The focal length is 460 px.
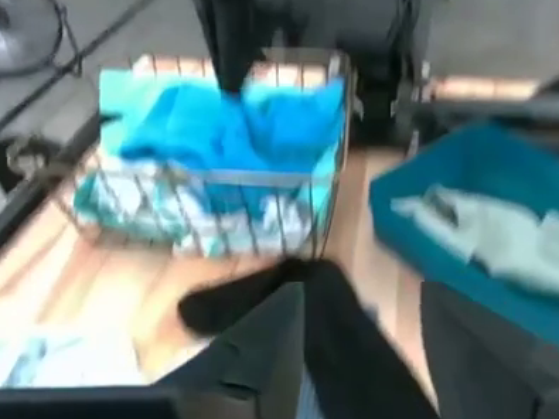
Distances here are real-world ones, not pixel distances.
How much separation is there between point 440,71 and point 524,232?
225.3 cm

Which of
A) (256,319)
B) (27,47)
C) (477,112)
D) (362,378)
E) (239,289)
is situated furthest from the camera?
(27,47)

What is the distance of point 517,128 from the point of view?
1.700 ft

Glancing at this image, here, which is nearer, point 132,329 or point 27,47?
point 132,329

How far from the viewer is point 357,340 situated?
346 millimetres

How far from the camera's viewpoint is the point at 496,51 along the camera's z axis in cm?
256.1

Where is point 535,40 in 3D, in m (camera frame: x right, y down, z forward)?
(1.536, -1.017, 2.622)

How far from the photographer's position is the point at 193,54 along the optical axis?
104.74 inches

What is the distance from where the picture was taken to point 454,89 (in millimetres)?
646

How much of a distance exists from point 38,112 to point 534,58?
2613 mm

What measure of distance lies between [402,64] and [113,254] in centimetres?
37.5

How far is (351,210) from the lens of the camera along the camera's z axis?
504 mm

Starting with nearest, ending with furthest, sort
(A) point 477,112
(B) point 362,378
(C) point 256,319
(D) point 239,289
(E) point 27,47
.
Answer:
1. (C) point 256,319
2. (B) point 362,378
3. (D) point 239,289
4. (A) point 477,112
5. (E) point 27,47

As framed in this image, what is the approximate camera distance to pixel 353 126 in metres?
0.58

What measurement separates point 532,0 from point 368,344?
3537 mm

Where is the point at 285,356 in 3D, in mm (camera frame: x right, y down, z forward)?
(1, 25, 76)

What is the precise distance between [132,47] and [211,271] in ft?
8.63

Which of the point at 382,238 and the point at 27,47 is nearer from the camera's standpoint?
the point at 382,238

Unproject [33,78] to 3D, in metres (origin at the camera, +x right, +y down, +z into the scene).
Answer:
(-1.290, -0.690, 2.568)

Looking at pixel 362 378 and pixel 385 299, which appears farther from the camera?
pixel 385 299

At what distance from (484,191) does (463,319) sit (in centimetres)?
46.2

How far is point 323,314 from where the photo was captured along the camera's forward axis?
0.36 metres

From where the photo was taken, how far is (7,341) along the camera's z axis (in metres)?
0.37
